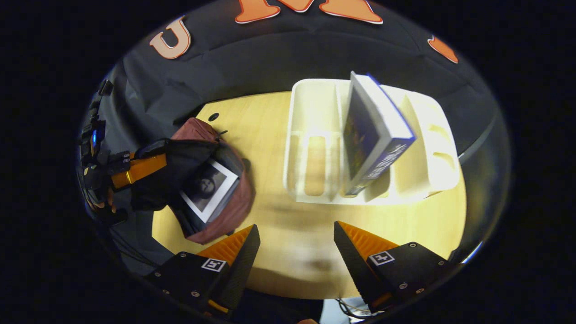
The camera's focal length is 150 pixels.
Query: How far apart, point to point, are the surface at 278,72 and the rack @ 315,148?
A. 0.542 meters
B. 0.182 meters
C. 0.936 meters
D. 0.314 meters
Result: D
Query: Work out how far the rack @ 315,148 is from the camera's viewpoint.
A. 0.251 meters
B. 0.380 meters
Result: B
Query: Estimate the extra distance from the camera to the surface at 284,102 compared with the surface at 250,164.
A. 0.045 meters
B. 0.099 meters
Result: B
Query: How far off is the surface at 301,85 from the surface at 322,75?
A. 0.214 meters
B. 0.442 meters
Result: A
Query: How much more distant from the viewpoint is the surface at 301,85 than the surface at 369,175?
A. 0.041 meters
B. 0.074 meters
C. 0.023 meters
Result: B
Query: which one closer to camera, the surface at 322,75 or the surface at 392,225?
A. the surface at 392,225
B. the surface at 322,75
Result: A
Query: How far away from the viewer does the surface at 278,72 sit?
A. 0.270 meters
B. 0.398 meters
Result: B
